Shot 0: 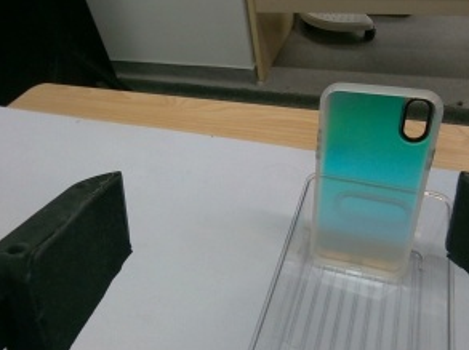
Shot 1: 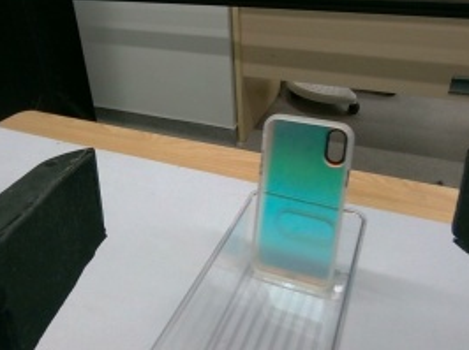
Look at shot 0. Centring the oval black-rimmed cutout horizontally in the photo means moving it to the left.
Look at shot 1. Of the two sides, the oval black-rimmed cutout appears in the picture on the right.
